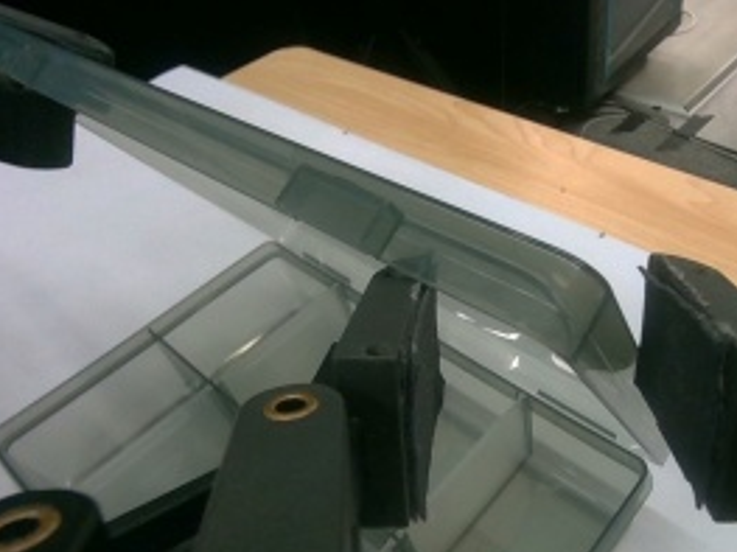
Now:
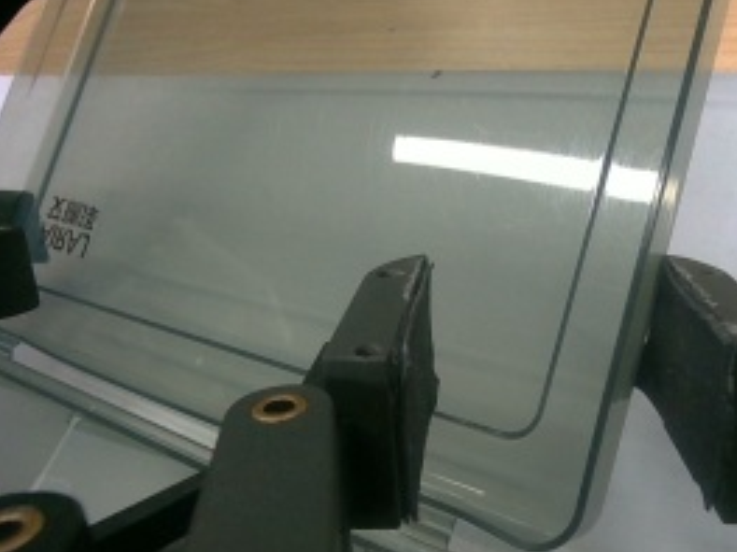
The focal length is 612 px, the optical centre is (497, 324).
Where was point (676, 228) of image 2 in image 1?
hidden
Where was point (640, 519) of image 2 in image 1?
[669, 488]
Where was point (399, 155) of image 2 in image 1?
hidden
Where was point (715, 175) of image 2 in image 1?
out of view
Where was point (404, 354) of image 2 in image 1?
on the gripper
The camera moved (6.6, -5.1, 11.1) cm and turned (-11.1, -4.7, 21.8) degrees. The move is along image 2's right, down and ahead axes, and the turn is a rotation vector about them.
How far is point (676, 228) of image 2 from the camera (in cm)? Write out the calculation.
Same point in image 1: hidden, so can't triangulate
Depth ~ 13.9 cm
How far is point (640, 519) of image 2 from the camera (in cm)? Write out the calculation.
Same point in image 1: (669, 488)
Lens distortion: small
Without the rotation = (669, 488) rotated by (11.1, 4.7, -21.8) degrees = (746, 287)
Disparity in y = 287 - 519 = -232 px
Pixels from centre = 287 - 324 = -37 px
Depth = (focal length * move down - pixels from centre * move ahead) / disparity = (612 * (-5.1) - (-37) * 11.1) / (-232) = (-3121.2 - (-410.7)) / (-232) = -2710.5 / (-232) = 11.7 cm
